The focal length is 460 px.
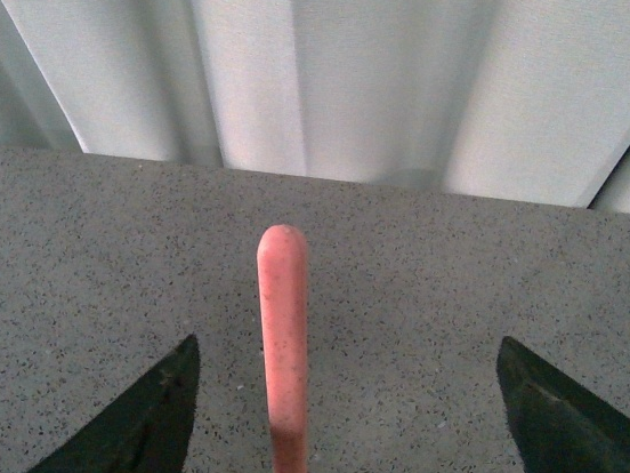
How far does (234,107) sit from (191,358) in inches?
10.91

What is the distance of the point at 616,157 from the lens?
12.77 inches

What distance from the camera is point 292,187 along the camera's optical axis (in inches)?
14.32

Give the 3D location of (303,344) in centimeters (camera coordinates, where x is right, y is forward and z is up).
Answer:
(-0.2, 7.7, -1.8)

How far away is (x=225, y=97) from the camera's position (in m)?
0.33

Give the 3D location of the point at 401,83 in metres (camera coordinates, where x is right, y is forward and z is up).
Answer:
(0.060, 0.318, 0.106)

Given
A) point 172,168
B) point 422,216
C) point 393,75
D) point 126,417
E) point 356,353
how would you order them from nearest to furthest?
point 126,417
point 356,353
point 393,75
point 422,216
point 172,168

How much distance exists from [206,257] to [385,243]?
0.423 ft

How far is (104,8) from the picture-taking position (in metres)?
0.29

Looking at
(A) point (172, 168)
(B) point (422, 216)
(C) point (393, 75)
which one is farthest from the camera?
(A) point (172, 168)

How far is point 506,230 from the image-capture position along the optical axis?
338 mm

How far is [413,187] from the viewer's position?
0.39 metres

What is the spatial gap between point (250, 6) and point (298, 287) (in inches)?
9.34

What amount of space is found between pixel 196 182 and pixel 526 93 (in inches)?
9.71

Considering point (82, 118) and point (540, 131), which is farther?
point (82, 118)

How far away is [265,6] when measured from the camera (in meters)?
0.26

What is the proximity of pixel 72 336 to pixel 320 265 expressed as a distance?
16.8 cm

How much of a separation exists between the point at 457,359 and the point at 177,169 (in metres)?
0.26

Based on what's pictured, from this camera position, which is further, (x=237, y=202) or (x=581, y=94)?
(x=237, y=202)

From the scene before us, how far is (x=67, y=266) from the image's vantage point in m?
0.32

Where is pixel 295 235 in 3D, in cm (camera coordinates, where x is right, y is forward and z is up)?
(-0.3, 6.8, 0.0)

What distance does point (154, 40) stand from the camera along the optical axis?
1.070ft

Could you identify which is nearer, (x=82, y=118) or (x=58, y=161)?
(x=82, y=118)
